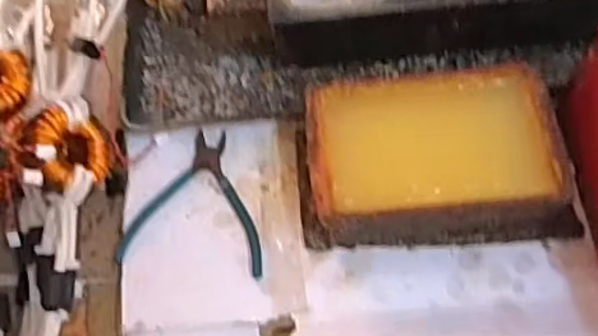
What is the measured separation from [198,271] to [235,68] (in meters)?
0.213

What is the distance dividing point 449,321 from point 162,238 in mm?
252

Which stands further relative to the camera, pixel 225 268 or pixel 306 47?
pixel 306 47

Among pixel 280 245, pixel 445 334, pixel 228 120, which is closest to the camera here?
pixel 445 334

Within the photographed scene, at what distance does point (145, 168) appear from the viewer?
65.9cm

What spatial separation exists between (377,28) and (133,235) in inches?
11.83

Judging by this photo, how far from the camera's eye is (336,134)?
59.0cm

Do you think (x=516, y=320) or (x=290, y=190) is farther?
(x=290, y=190)

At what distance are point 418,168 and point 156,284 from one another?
0.786 feet

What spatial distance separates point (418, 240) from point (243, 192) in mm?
162

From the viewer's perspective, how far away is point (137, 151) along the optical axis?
0.665 metres

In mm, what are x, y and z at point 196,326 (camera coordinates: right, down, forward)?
(-84, 130, 583)

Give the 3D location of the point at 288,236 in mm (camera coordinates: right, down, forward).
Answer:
(-9, 60, 615)

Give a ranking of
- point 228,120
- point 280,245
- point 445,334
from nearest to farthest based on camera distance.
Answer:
point 445,334
point 280,245
point 228,120

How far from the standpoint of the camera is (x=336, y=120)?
596mm

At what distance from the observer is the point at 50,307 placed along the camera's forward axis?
568 millimetres

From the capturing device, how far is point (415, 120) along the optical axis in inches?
23.45

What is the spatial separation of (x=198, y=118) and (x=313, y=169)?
0.159m

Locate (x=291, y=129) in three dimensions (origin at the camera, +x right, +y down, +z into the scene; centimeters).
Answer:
(-0.7, -3.6, 66.2)

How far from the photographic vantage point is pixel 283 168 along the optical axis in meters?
0.647

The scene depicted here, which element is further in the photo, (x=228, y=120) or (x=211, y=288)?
(x=228, y=120)

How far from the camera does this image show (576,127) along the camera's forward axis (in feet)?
1.949

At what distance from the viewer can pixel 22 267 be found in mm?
632
